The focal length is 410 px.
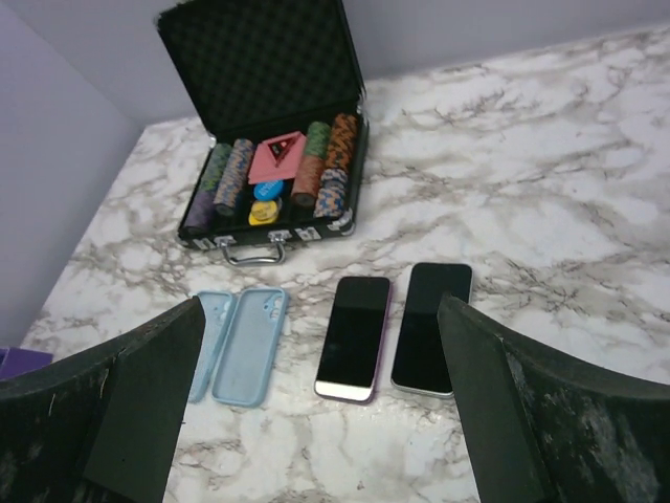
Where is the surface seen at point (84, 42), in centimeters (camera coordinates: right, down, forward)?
(-49.1, -40.9, 78.6)

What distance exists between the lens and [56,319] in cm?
72.7

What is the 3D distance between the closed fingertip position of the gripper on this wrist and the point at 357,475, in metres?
0.322

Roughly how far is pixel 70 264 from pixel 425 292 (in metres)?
0.709

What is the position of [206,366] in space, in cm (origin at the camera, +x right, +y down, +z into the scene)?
(-17.2, 14.8, 53.9)

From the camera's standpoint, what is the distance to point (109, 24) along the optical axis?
2.417 ft

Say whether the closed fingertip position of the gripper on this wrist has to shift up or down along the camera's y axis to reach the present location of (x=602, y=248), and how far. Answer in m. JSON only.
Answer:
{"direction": "up", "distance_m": 0.025}

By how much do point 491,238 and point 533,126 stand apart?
17.3 cm

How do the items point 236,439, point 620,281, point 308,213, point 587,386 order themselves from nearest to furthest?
point 587,386 < point 620,281 < point 236,439 < point 308,213

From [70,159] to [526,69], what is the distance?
87.0 centimetres

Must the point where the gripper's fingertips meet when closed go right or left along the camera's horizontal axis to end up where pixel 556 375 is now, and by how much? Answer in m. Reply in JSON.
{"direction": "right", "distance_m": 0.047}

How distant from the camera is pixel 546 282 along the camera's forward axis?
0.420 meters

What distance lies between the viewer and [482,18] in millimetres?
574

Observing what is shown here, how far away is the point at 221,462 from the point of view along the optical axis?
1.529 ft

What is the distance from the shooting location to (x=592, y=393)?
0.063 meters

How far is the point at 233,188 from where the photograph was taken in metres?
0.643

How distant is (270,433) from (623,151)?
0.507 metres

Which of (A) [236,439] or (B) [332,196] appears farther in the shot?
(B) [332,196]

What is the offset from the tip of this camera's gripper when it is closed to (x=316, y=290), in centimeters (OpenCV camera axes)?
(-2.1, 2.8, 38.2)

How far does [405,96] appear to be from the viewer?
648 mm

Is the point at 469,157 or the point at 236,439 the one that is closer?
the point at 236,439

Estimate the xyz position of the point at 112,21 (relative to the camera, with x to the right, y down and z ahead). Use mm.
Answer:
(-404, -416, 728)

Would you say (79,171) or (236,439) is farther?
(79,171)

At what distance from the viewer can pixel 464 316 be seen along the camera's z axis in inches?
4.77

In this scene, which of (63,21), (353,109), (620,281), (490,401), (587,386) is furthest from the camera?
(63,21)

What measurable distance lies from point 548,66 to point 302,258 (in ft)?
1.413

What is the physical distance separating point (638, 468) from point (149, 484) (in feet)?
0.349
